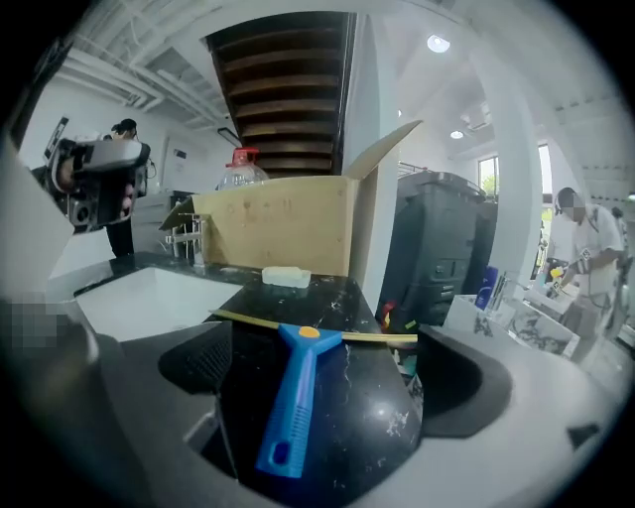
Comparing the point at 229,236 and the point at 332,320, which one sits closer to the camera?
the point at 332,320

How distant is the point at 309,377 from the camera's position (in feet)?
0.381

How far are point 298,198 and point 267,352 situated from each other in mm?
347

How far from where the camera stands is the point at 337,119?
1353 mm

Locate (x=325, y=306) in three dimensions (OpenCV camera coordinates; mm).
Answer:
(16, 112, 297)

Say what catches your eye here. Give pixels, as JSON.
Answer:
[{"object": "squeegee", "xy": [292, 397]}]

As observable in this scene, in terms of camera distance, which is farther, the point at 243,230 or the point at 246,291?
the point at 243,230

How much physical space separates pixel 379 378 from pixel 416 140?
22.707 ft

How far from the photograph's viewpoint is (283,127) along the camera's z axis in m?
1.501

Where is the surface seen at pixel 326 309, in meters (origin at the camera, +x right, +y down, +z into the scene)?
(0.017, 0.114, 0.287)

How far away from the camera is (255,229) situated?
42.5cm

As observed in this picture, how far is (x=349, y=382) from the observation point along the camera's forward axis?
133 mm

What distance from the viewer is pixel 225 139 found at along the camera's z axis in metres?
2.339

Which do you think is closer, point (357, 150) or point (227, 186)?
point (227, 186)

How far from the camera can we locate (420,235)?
27.25 inches

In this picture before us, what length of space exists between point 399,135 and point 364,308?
18.43 inches

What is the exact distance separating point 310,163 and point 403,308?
215.1 centimetres

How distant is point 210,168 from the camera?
2.465m
